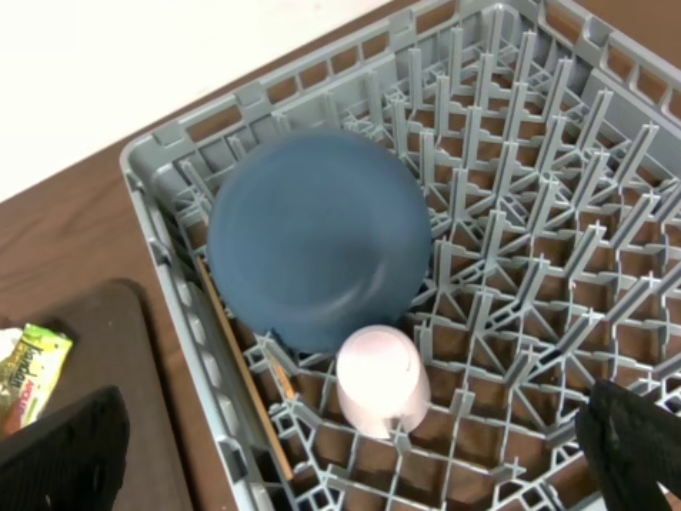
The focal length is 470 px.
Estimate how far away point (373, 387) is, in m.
0.30
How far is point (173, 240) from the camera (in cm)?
45.9
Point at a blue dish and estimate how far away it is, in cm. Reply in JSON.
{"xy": [319, 236], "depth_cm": 36.1}
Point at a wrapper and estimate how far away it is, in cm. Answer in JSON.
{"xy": [30, 370], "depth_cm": 44.2}
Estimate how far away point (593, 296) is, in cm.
41.3
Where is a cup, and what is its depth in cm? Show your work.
Pixel: (383, 374)
Edge pixels: (338, 396), (425, 367)
Size in the image = √((425 - 338)² + (396 - 367)²) = 92 px
Real size ≈ 6.2 cm
Distance from the camera = focal length × real size / size in the image = 470 × 6.2 / 92 = 31.7 cm
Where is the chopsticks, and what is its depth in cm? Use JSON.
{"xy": [244, 374], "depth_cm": 41.5}
